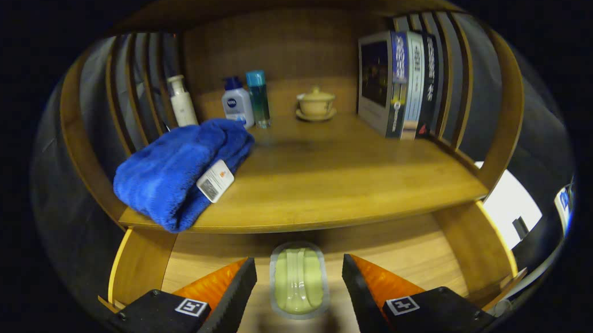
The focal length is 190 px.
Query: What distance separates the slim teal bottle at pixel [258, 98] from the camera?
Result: 36.6 centimeters
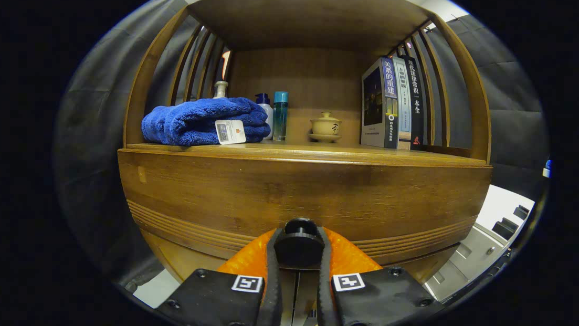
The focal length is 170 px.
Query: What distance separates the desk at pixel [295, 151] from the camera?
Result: 14.7 centimeters
